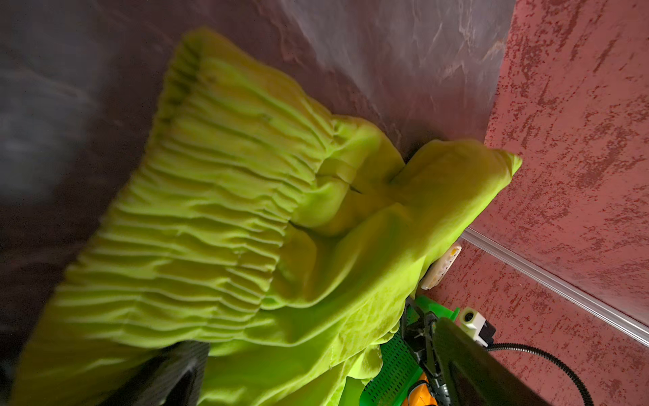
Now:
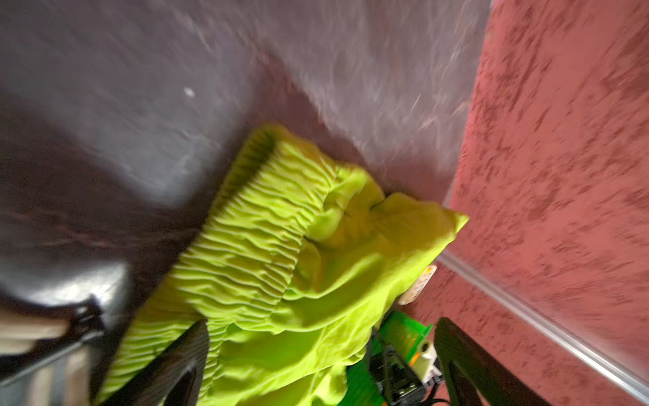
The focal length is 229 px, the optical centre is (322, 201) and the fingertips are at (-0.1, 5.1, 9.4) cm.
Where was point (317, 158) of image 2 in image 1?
[297, 100]
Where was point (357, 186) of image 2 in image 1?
[368, 150]
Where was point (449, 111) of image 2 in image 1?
[480, 54]
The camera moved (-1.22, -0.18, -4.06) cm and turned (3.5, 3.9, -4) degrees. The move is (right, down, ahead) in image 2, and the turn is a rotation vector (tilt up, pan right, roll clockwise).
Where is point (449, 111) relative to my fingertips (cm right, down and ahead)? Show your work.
In image 1: (480, 54)
Lens distortion: small
Without the rotation = (480, 54) rotated by (-3.5, -3.9, 4) degrees = (462, 89)
Parallax in y = 89 - 111 = -22 px
Pixels from centre = 89 - 201 = -112 px
Depth = (focal length * move down - pixels from centre * move ahead) / parallax = (229 * (-0.18) - (-112) * (-4.06)) / (-22) = (-41.22 - 454.72) / (-22) = -495.94 / (-22) = 22.5 cm
Right of the camera ~ 12.6 cm
Down from the camera ~ -8.3 cm
Offset = (right, down, depth) - fingertips = (12.6, -8.3, 22.5) - (-0.1, 5.1, 9.4) = (12.7, -13.4, 13.1) cm
Between the fingers? no
